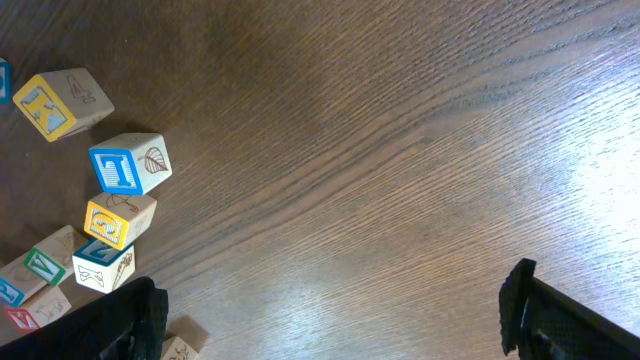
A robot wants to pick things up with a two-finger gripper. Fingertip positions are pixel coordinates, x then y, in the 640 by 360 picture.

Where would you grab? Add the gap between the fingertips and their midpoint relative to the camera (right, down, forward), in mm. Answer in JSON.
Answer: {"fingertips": [[144, 113], [163, 199]], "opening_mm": 61, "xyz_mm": [-107, -13, 214]}

